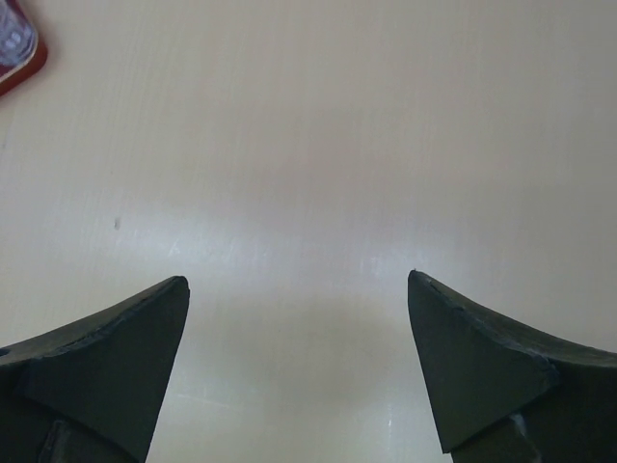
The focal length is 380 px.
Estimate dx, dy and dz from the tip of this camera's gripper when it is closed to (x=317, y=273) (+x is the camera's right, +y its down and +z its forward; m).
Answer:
(0.011, 0.014, 0.171)

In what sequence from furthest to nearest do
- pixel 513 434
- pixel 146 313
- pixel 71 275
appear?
pixel 71 275
pixel 146 313
pixel 513 434

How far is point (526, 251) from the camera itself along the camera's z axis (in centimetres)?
30.6

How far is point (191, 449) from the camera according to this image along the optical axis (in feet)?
1.02

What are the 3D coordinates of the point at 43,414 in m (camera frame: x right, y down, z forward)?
(-0.049, 0.033, 0.069)

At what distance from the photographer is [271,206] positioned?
0.33 metres

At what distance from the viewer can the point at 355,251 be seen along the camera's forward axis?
0.32 m

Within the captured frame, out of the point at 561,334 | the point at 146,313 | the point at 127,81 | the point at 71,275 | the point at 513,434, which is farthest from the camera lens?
the point at 127,81

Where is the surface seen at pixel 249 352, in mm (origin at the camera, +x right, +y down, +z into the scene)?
(-51, 98, 316)

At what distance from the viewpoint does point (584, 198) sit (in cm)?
30.7

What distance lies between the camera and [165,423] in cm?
31.5

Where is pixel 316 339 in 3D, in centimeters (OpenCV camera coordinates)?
(0.5, 8.6, 31.2)

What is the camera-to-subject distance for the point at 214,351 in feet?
1.05

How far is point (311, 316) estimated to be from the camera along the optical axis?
0.32 metres

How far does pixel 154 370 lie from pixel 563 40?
0.40 meters

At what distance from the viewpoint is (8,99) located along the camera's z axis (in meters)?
0.38

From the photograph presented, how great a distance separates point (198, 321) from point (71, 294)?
123mm

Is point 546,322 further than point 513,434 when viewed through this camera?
Yes

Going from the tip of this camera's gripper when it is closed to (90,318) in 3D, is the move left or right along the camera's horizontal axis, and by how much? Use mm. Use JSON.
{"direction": "left", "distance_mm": 53}

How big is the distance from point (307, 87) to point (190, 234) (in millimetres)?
170

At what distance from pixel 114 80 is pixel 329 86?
213 mm

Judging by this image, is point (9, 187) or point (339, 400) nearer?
point (339, 400)

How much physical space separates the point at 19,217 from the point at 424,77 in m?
0.40

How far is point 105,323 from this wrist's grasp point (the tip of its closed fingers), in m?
0.07

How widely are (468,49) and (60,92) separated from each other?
39.4 centimetres

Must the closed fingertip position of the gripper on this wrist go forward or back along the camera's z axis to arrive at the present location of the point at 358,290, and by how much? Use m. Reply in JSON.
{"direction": "forward", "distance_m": 0.166}

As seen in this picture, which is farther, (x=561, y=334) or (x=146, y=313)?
(x=561, y=334)
